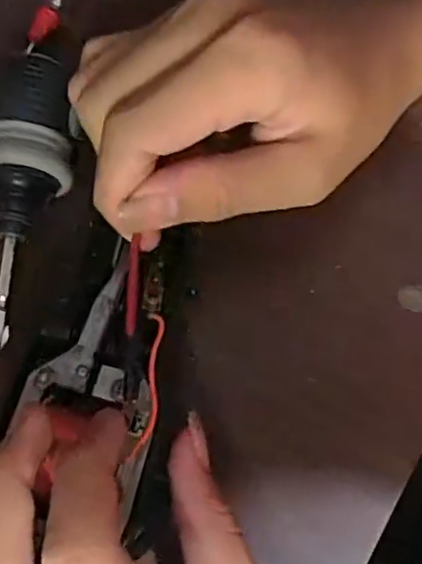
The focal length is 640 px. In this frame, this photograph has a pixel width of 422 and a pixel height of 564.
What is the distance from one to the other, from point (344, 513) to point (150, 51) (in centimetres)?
16.3

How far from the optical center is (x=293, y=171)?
0.651 feet

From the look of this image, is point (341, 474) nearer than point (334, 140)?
No

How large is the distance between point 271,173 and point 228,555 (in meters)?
0.111

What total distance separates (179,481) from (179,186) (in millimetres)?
86

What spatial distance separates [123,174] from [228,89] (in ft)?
0.125

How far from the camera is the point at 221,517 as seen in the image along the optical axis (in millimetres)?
187

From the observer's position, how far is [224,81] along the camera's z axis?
0.574 ft

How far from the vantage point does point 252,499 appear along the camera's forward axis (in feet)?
0.735

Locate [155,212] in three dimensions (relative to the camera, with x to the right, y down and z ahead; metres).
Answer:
(-0.017, -0.021, 0.190)

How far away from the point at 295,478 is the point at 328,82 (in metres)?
0.132

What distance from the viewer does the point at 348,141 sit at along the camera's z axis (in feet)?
0.667

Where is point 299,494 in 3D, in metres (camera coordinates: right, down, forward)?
(0.030, 0.072, 0.225)

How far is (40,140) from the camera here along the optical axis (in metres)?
0.227

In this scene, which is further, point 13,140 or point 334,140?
point 13,140

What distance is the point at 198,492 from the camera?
0.189 metres

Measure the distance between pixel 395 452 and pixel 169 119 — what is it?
5.42 inches

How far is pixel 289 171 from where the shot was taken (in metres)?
0.198

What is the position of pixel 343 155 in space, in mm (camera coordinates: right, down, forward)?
(42, -41, 205)

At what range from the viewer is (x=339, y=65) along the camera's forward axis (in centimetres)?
18.5
